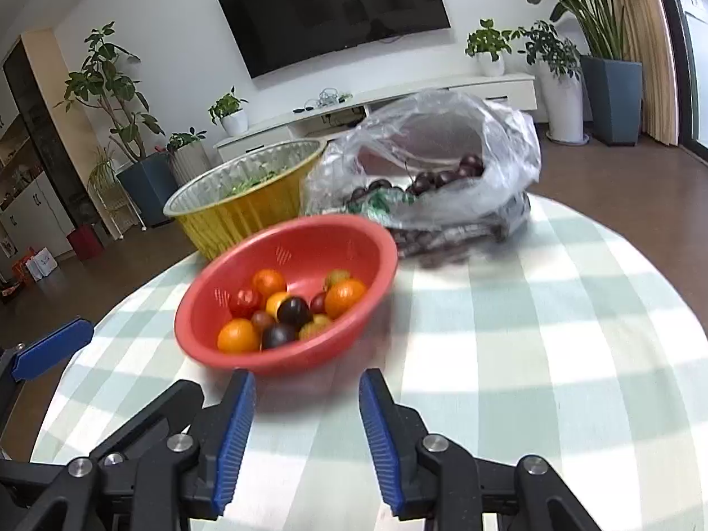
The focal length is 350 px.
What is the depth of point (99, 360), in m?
0.389
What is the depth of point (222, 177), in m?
0.559
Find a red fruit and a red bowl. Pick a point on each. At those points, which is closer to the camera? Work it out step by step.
Red fruit: pixel (246, 302), depth ~ 28.4 cm
Red bowl: pixel (303, 249), depth ~ 36.1 cm
Depths: 28.4 < 36.1
Closer: red fruit
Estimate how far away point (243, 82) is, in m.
2.061
